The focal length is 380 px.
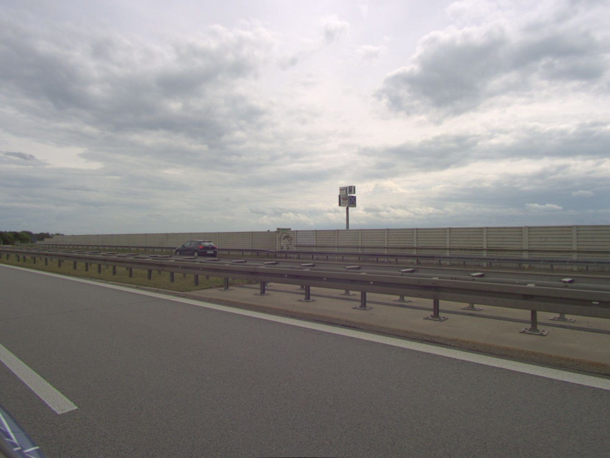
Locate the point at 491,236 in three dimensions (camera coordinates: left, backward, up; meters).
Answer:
(-10.01, -20.48, -0.37)

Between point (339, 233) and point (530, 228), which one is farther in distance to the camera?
point (339, 233)

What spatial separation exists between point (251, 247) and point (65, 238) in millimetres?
48355

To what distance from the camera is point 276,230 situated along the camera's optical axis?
31212 mm

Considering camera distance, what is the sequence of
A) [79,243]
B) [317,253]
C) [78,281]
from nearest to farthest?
[78,281]
[317,253]
[79,243]

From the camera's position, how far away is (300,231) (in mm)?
29522

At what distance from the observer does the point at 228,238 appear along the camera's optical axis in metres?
36.3

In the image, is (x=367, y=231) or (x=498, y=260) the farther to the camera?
(x=367, y=231)

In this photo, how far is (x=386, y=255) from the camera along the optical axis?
76.0 ft

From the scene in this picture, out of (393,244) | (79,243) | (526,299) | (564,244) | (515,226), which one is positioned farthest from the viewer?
(79,243)

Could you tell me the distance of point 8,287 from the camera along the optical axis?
36.9ft

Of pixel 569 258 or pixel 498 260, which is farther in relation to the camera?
pixel 498 260

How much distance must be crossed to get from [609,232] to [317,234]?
17.0 meters

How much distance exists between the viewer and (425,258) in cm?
2164

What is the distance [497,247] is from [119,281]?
1812 cm

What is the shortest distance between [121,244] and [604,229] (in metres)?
51.8

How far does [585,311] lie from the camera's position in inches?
176

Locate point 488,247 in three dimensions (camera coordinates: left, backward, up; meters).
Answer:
(-9.92, -20.59, -0.99)

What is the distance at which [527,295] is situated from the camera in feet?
15.9

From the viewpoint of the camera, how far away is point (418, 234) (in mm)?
23174

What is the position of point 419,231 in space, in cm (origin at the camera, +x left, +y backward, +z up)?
(-693, -2316, -13)

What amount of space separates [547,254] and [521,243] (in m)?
1.24

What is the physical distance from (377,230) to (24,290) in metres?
19.3
